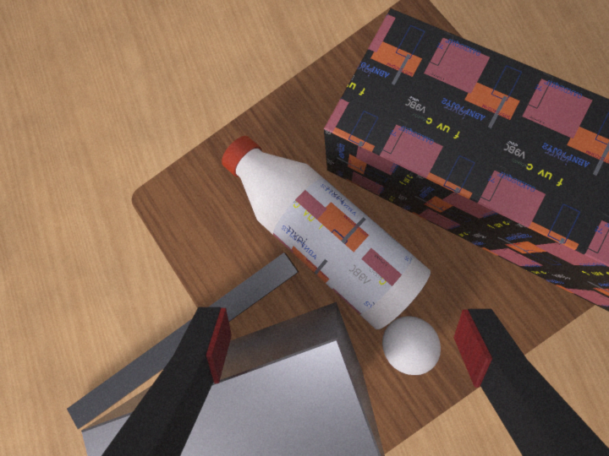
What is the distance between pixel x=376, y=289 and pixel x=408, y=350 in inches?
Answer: 1.9
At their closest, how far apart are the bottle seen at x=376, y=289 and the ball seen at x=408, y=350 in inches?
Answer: 0.3
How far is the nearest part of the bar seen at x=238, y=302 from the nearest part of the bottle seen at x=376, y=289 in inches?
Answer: 0.4
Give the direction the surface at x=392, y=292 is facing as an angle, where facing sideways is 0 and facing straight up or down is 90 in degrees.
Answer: 84
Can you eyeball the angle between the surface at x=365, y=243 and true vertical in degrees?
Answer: 70
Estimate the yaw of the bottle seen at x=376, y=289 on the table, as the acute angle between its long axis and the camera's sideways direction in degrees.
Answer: 42
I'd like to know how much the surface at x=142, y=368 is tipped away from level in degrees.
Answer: 0
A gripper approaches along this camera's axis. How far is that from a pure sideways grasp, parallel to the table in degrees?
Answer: 81
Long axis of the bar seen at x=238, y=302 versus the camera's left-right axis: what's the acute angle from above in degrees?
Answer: 35
